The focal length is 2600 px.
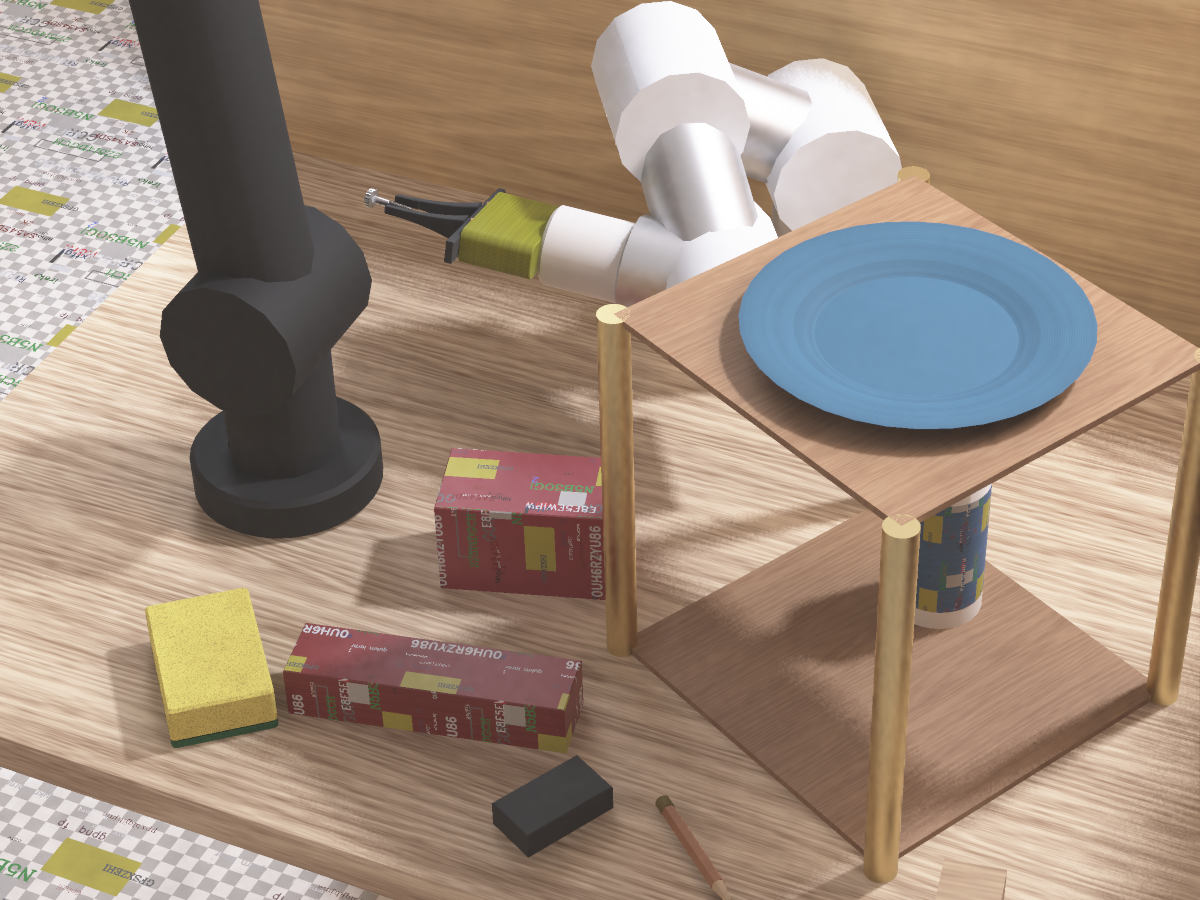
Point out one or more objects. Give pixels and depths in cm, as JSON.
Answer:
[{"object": "sponge", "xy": [211, 667], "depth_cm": 173.7}]

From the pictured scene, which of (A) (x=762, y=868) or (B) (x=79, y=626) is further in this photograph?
(B) (x=79, y=626)

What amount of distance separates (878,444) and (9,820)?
1.701 m

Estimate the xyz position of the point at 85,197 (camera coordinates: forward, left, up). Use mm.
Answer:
(3953, 783, 384)

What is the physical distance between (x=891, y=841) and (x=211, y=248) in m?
0.611

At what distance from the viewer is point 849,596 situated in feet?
5.973

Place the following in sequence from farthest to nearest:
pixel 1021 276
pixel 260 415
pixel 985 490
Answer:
pixel 260 415 > pixel 985 490 > pixel 1021 276

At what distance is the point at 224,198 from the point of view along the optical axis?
1748mm

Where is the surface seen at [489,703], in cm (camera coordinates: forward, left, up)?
(170.0, 7.2, -16.6)

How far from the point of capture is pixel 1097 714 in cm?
172.2

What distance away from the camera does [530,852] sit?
1.639 meters

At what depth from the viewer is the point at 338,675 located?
1.719 metres

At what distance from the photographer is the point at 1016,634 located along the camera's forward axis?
70.29 inches

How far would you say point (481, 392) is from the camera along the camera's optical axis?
202.6 centimetres

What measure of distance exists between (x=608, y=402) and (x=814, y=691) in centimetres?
25.6

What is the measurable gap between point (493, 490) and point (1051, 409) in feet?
1.457

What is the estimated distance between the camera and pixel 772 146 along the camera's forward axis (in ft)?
6.229

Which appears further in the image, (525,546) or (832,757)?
(525,546)
